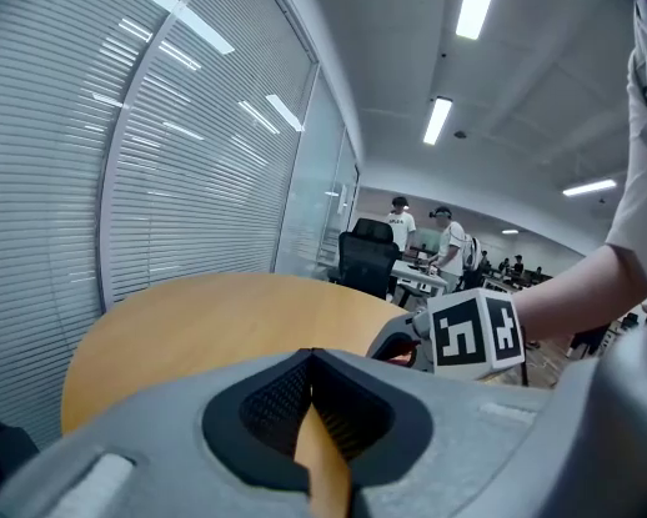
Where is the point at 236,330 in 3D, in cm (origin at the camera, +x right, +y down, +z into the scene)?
(-21.0, 17.5, 41.7)

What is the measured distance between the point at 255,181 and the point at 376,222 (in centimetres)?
107.2

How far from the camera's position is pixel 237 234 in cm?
99.6

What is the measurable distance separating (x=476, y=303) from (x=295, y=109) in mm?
1562

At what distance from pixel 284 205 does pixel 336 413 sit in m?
1.434

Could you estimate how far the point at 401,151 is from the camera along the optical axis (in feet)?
13.093

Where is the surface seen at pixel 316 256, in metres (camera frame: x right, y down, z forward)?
(-0.092, -0.034, 2.520)

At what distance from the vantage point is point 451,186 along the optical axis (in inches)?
150.53

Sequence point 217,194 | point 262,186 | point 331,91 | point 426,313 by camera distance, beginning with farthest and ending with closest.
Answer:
point 331,91 > point 262,186 > point 217,194 > point 426,313

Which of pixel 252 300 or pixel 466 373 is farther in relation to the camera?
pixel 252 300

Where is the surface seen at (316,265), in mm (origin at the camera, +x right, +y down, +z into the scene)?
(-96, 87, 2617)

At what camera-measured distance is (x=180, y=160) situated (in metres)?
0.562

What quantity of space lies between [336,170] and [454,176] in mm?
3246

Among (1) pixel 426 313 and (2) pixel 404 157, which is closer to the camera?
(1) pixel 426 313

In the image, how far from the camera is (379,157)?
4.186 meters

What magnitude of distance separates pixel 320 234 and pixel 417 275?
127.7cm

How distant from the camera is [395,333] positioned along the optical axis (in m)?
0.235

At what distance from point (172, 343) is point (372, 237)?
1.553 m

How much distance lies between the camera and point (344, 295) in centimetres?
84.2

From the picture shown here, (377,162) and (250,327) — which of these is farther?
(377,162)

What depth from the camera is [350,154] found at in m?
3.096

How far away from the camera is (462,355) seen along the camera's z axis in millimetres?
129

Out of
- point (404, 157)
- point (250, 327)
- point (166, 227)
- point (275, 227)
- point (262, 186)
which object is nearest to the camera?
point (250, 327)
